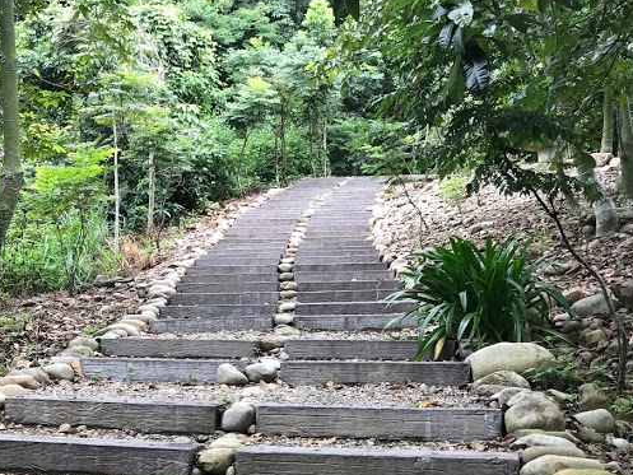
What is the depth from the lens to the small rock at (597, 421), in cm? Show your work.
Edge pixels: (576, 422), (615, 420)
Actual size across the view ~ 14.6 cm
Size in pixels = sqrt((615 - 576)**2 + (422 - 420)**2) = 39 px
Focal length ~ 750 px
Distance = focal length * actual size / size in pixels = 750 * 14.6 / 39 = 280.8 cm
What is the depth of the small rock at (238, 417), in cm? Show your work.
Edge pixels: (220, 418), (256, 418)
Actual size across the view ~ 14.3 cm
Size in pixels = 256 - 220 = 36 px
Distance = focal length * actual size / size in pixels = 750 * 14.3 / 36 = 297.9 cm
